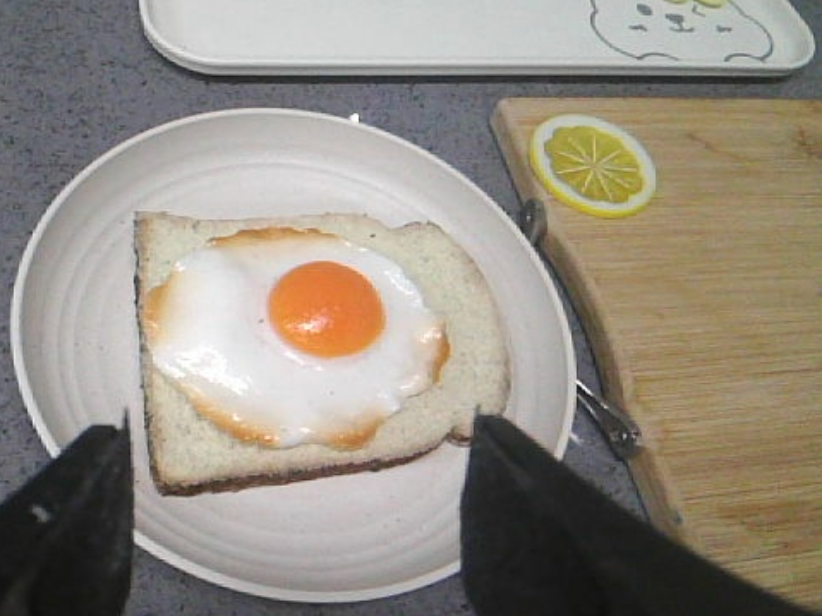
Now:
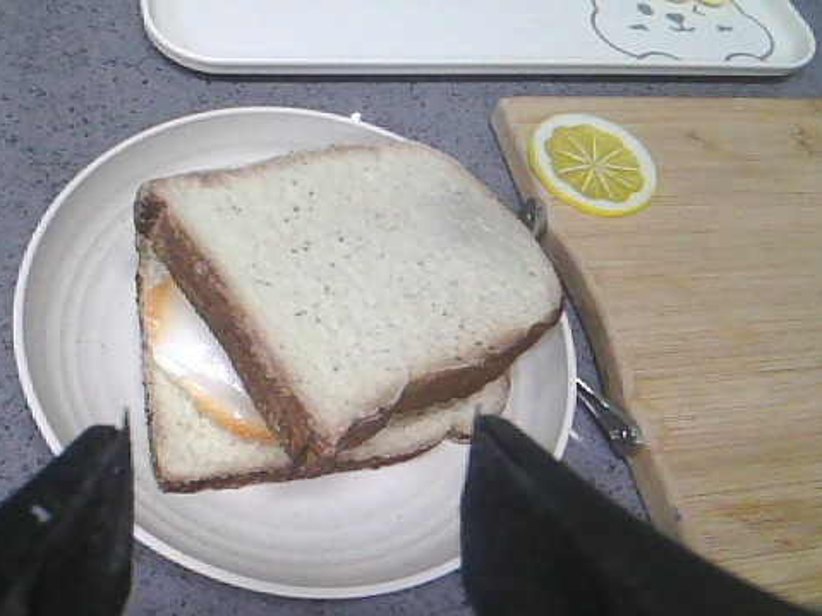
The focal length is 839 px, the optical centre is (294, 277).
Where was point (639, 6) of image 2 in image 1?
[638, 6]
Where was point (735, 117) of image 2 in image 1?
[735, 118]
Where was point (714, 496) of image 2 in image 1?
[715, 499]
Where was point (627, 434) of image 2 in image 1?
[627, 436]
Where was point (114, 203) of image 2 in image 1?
[112, 205]
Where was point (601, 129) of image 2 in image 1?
[600, 130]
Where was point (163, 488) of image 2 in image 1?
[162, 491]
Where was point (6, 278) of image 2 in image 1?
[3, 281]
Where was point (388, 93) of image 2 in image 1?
[387, 94]
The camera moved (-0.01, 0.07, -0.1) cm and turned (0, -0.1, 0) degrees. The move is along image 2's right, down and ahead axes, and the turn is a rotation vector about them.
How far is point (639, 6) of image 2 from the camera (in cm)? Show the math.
Match in image 1: (638, 6)
Lens distortion: small
Without the rotation = (638, 6) rotated by (0, 0.1, 0) degrees = (640, 6)
Shift in x = 640 - 639 = 1 px, too small to triangulate
Depth ~ 49.0 cm
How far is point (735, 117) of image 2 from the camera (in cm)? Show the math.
Match in image 1: (735, 118)
Lens distortion: small
Without the rotation = (735, 118) rotated by (0, 0.1, 0) degrees = (737, 118)
Shift in x = 737 - 735 = 2 px, too small to triangulate
Depth ~ 42.3 cm
